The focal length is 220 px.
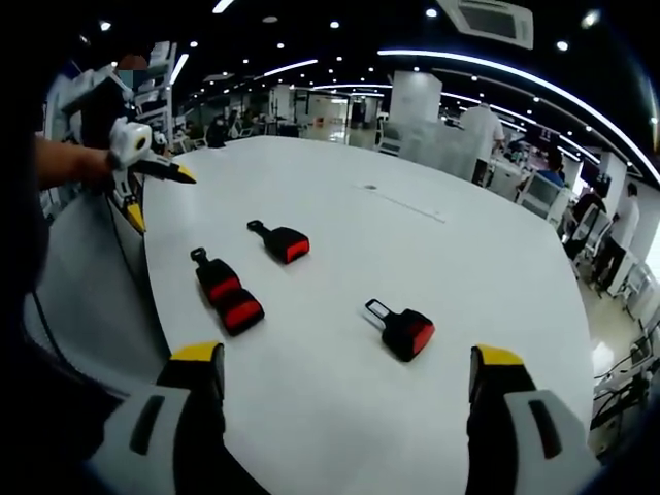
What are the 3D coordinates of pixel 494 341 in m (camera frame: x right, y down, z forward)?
(0.222, 0.126, 0.230)

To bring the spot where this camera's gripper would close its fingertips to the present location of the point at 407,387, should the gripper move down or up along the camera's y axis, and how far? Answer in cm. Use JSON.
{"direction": "down", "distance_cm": 7.8}

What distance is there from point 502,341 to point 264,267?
377mm

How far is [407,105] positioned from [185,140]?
4929 mm

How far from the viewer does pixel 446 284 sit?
322 mm

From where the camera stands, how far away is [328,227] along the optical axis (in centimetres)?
43.1

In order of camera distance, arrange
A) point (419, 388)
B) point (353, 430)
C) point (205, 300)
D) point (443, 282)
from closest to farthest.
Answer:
1. point (353, 430)
2. point (419, 388)
3. point (205, 300)
4. point (443, 282)

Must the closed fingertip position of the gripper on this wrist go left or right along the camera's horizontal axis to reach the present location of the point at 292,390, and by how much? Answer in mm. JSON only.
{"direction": "left", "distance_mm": 47}

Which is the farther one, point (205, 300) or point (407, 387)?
point (205, 300)

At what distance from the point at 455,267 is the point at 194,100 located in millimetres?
7031

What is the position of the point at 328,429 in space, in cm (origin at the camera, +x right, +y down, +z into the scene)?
(-0.8, 15.9, 14.9)

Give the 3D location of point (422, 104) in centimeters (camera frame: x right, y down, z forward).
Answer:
(197.5, -342.8, 392.8)

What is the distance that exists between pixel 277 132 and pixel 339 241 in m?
5.551

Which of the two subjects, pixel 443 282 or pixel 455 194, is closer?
pixel 443 282

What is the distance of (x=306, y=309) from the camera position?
26.4 centimetres

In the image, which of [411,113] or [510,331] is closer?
[510,331]

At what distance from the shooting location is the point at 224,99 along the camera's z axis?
14.618ft

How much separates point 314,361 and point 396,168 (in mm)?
918

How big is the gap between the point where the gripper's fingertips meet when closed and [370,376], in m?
0.103

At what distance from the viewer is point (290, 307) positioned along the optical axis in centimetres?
26.4

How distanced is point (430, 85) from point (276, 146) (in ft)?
15.696

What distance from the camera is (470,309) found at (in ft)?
0.912

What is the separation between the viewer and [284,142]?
4.441ft

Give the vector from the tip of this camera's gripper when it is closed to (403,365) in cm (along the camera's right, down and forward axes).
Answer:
(6.9, 6.2, 8.3)

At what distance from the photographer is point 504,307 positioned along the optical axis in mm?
282

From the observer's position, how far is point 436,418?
6.12 inches

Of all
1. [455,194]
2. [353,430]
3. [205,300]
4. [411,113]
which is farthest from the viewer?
[411,113]
